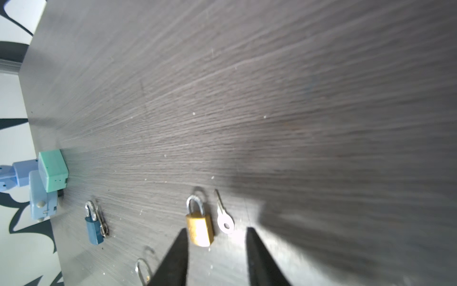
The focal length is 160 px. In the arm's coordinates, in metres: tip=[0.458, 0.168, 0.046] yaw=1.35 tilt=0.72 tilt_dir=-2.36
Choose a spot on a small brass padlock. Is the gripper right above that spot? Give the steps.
Small brass padlock: at (200, 229)
Where the gripper would land: (235, 218)
Gap right in the picture ≈ -0.025 m
Gap up in the picture ≈ -0.012 m
Picture right, in the arm's axes = (cos(yaw), sin(yaw)) = (cos(1.35), sin(1.35)) = (0.219, 0.976)
Picture up, in the arm's axes = (-sin(yaw), cos(yaw)) = (-0.976, 0.219)
Move = gap right × picture right + gap up × picture up = -0.025 × (0.219, 0.976) + (-0.012) × (-0.976, 0.219) = (0.006, -0.027) m
Goal = tip + move = (0.458, 0.168) + (0.006, -0.027) = (0.464, 0.141) m
Length of the move = √(0.006² + (-0.027)²) = 0.028 m
Lined up (within 0.02 m)? 0.028 ≥ 0.02, so no
